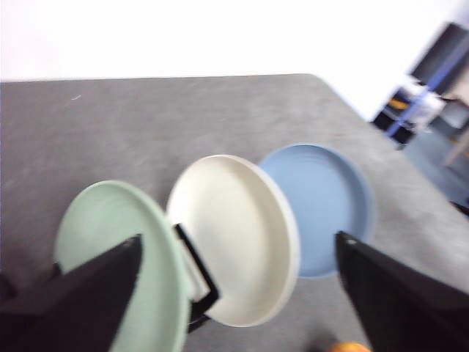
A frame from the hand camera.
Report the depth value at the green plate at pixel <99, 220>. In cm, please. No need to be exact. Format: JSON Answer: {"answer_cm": 37}
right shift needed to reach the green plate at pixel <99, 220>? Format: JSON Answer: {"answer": false}
